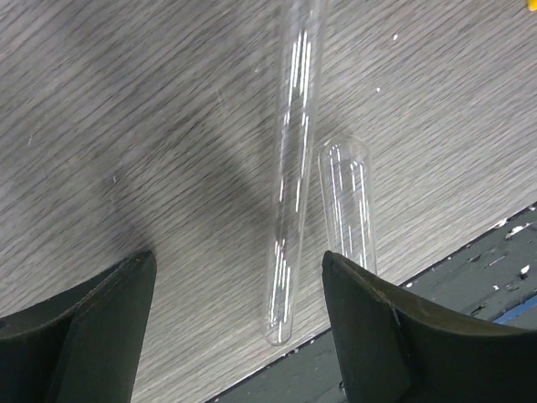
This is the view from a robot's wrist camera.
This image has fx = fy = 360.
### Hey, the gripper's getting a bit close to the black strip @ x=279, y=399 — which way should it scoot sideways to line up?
Right

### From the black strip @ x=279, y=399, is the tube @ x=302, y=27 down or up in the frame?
Up

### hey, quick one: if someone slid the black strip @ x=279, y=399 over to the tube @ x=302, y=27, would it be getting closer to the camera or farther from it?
Closer

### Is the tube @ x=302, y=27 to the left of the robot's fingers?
Nope

